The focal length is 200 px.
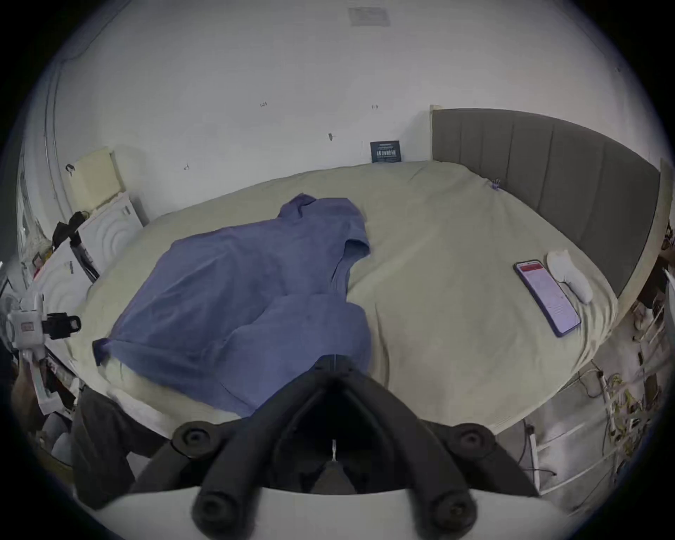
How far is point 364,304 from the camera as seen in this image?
274mm

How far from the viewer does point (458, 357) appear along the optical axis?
0.19 meters

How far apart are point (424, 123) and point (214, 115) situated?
1241 mm

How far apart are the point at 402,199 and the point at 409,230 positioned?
0.525 feet

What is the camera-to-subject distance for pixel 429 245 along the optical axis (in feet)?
1.12

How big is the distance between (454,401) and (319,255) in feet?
1.00

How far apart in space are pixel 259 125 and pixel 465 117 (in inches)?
41.01

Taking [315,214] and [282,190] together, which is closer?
[315,214]

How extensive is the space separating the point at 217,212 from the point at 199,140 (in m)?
0.68

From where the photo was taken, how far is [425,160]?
1.02 m

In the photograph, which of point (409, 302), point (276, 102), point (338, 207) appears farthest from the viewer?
point (276, 102)

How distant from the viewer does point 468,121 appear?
532 millimetres

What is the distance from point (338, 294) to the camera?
289 mm

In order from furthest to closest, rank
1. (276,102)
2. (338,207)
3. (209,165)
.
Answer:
(209,165)
(276,102)
(338,207)

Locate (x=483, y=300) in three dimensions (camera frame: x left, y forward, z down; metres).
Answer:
(-0.210, 0.237, 0.043)

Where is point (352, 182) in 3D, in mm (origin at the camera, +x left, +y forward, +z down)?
(-56, 699, -328)

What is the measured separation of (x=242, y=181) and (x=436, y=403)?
134.8 centimetres

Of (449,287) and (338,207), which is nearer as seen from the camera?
(449,287)

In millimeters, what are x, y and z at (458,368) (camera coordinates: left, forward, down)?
(-139, 185, 113)

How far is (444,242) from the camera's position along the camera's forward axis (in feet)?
1.11

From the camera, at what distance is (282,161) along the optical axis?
102.8 centimetres

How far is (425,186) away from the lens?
21.55 inches

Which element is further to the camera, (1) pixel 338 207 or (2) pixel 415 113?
(2) pixel 415 113
